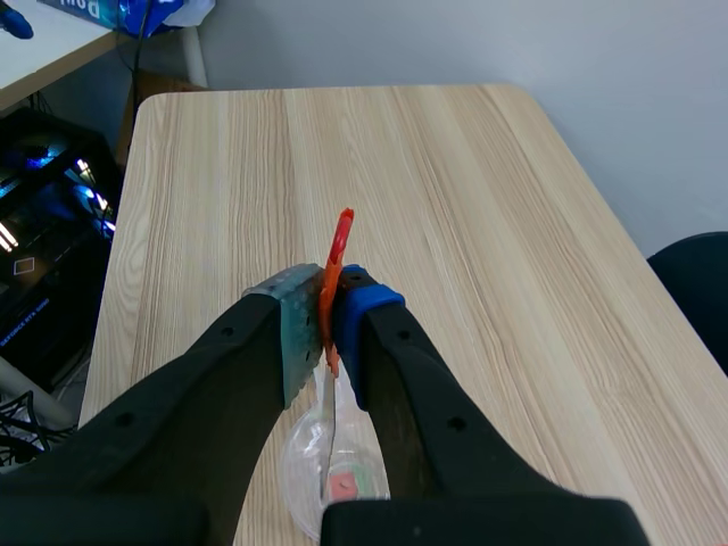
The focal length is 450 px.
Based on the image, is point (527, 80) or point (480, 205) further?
point (527, 80)

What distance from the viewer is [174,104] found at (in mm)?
619

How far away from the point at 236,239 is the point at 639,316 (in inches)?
17.37

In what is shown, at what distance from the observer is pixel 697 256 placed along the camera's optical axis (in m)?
0.486

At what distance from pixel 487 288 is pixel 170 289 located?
0.326 m

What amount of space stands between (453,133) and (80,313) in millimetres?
1043

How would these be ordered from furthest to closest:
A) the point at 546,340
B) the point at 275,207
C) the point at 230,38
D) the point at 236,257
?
the point at 230,38, the point at 275,207, the point at 236,257, the point at 546,340

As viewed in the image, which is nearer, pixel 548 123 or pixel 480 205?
pixel 480 205

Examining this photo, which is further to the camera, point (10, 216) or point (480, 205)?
point (10, 216)

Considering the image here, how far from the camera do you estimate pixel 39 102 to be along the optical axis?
3.408 ft

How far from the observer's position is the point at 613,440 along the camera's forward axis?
38.6 centimetres

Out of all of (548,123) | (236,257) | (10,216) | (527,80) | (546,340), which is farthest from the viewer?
(10,216)

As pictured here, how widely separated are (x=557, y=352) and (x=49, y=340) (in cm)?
113.2

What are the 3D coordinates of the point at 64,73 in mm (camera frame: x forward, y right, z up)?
(662, -462, 298)

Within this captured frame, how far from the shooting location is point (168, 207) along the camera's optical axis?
507mm

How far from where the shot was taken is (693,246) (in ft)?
1.608

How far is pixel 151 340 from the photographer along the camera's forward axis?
40.9 cm

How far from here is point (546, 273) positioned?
0.492 meters

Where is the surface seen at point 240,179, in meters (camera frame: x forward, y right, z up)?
(0.543, -0.159, 0.112)

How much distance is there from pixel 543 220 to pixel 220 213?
15.11 inches

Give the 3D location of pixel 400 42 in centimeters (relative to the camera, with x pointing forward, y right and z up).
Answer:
(73.5, 5.0, 37.9)

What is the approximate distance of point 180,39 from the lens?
873 mm

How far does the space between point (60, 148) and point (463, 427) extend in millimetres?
1091
